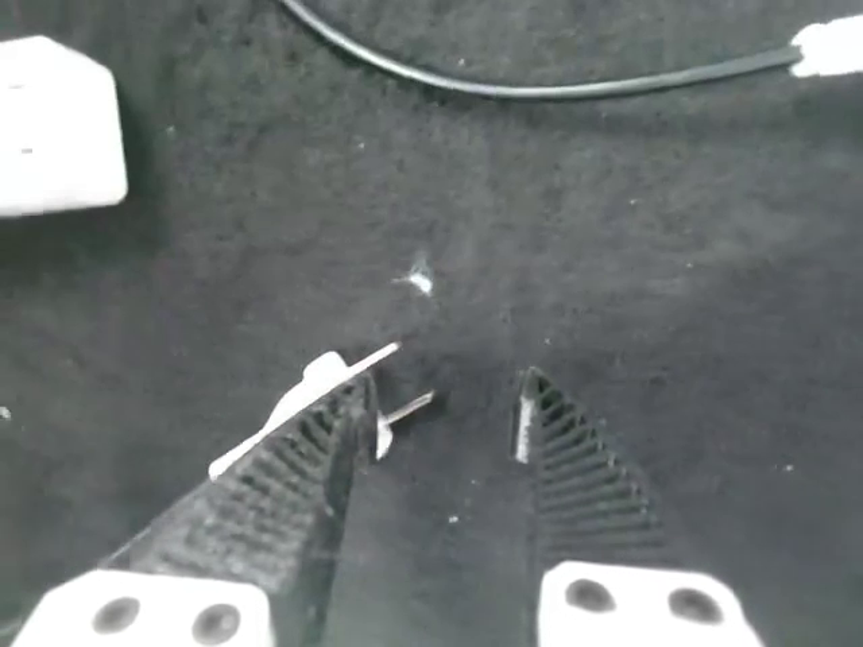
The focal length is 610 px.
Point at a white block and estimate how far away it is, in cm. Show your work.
Position in the image: (54, 128)
Edge pixels: (64, 46), (64, 209)
Apparent size = 209 − 46 = 163 px
Physical size ≈ 3.3 cm
Distance from the camera = focal length × physical size ÷ apparent size = 610 × 3.3 ÷ 163 = 12.3 cm
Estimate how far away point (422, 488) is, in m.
0.13
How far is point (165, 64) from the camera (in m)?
0.13
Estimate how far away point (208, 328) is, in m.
0.14
